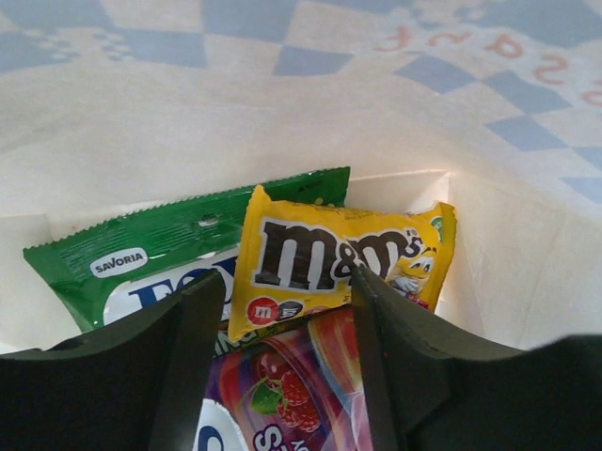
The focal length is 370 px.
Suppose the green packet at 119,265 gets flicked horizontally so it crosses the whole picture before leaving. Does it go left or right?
right
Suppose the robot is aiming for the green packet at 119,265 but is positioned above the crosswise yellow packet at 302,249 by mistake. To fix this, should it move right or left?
left
